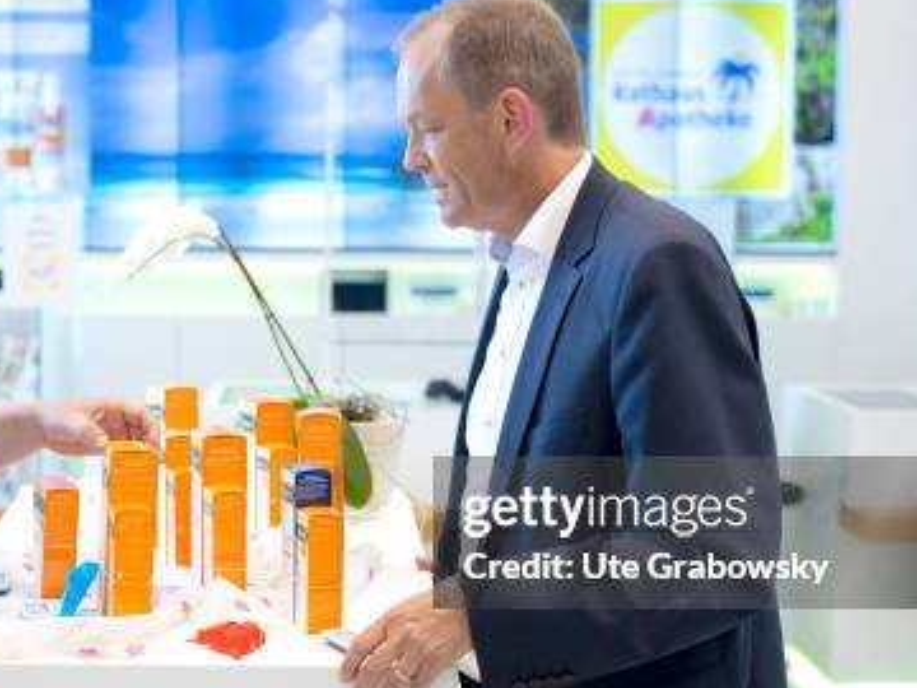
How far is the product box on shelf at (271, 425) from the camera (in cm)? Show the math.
Opposite edges: (273, 398), (273, 446)
Real size ≈ 8.0 cm
Apparent size = 446 − 398 = 48 px
Focal length ≈ 1570 px
Distance from the camera = focal length × real size ÷ apparent size = 1570 × 8.0 ÷ 48 = 261.7 cm
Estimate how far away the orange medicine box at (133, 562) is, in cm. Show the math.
Opposite edges: (131, 507), (128, 615)
Real size ≈ 13.8 cm
Apparent size = √((131 − 128)² + (615 − 507)²) = 108 px
Distance from the camera = focal length × real size ÷ apparent size = 1570 × 13.8 ÷ 108 = 200.6 cm
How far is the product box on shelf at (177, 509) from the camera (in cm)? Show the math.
Opposite edges: (178, 433), (181, 569)
Real size ≈ 20.2 cm
Apparent size = √((181 − 178)² + (569 − 433)²) = 136 px
Distance from the camera = focal length × real size ÷ apparent size = 1570 × 20.2 ÷ 136 = 233.2 cm
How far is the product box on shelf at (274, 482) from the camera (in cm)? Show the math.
Opposite edges: (274, 446), (274, 528)
Real size ≈ 12.8 cm
Apparent size = 528 − 446 = 82 px
Distance from the camera = focal length × real size ÷ apparent size = 1570 × 12.8 ÷ 82 = 245.1 cm
